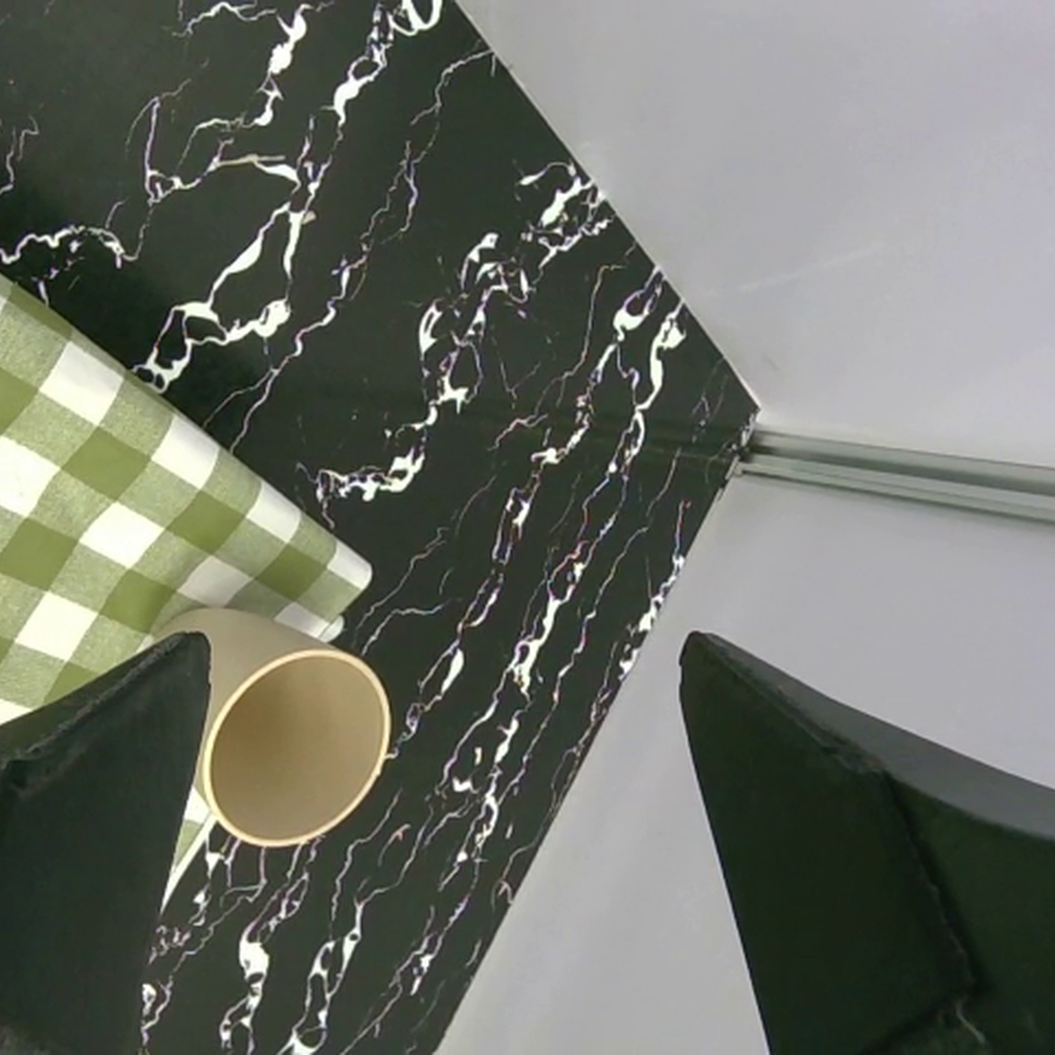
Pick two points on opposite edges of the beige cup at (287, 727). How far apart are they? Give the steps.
Actual span ≈ 8.9 cm
Opposite edges: (260, 619), (316, 836)
Span in pixels = √((316 − 260)² + (836 − 619)²) = 224 px
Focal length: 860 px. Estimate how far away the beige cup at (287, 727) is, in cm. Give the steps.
Distance from the camera = focal length × actual span ÷ span in pixels = 860 × 8.9 ÷ 224 = 34.2 cm
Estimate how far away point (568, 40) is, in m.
0.411
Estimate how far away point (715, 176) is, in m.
0.446
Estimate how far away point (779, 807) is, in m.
0.106
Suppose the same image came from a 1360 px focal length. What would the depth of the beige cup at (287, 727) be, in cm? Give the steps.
Distance from the camera = focal length × actual span ÷ span in pixels = 1360 × 8.9 ÷ 224 = 54.0 cm
